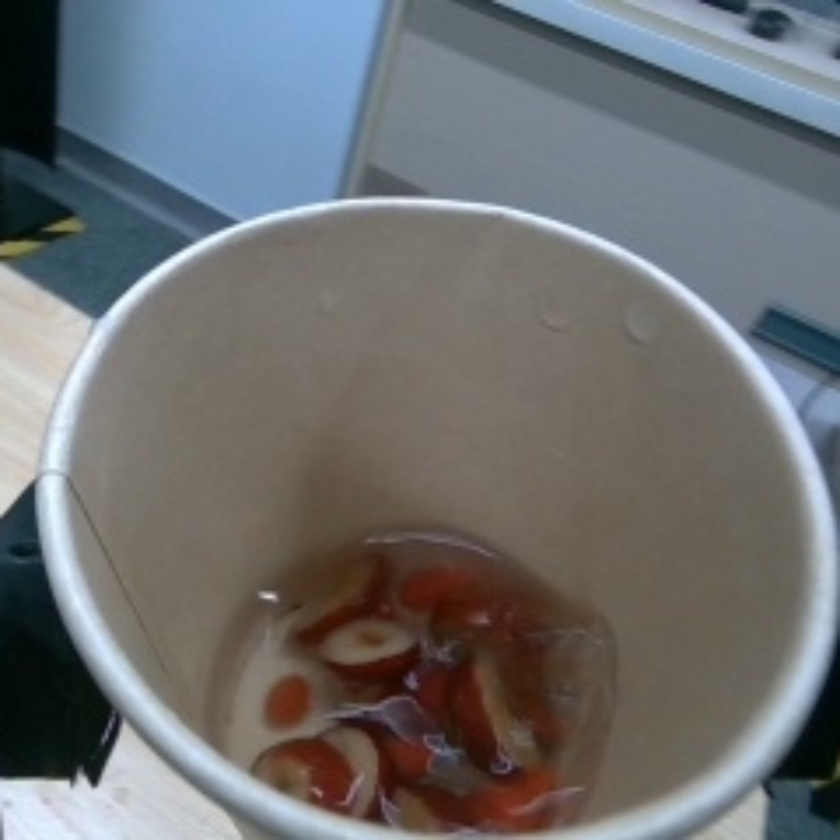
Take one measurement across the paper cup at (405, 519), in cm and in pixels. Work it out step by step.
True size ≈ 7.1 cm
Edges: (40, 519), (831, 519)
Apparent size = 831 - 40 = 791 px
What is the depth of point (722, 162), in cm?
117.2
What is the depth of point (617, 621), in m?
0.10
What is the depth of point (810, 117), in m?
1.07
